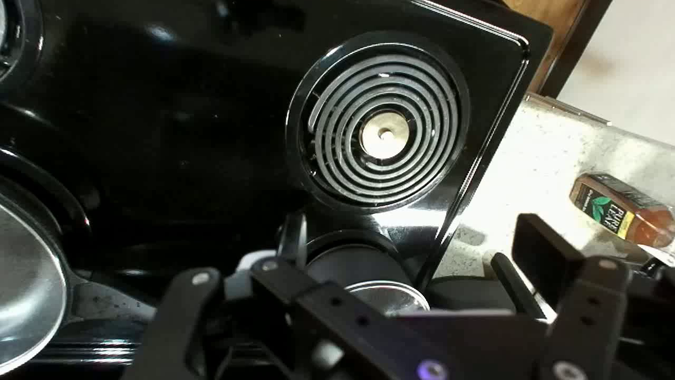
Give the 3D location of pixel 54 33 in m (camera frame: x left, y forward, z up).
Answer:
(0.256, 0.349, 0.142)

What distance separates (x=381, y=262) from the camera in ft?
1.672

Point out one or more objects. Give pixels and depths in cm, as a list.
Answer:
- handle (103, 303): 41.0 cm
- tea bottle (611, 208): 59.9 cm

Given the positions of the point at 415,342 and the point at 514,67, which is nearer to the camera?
the point at 415,342

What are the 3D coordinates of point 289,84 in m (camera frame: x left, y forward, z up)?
(0.054, 0.421, 0.117)

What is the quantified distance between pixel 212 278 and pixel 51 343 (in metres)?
0.551

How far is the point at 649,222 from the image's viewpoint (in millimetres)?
544

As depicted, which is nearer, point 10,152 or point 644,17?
point 10,152

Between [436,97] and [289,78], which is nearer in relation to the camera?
[289,78]

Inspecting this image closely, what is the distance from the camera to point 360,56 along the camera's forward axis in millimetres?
422

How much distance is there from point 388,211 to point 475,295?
0.881 ft

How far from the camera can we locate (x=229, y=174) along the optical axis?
1.497ft

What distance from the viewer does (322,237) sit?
0.535 m

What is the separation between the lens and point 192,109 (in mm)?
410

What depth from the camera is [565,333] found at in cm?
8.0

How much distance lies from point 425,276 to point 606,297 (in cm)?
55.4

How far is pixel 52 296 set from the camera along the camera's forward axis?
16.49 inches

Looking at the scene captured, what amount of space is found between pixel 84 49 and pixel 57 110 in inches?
2.69
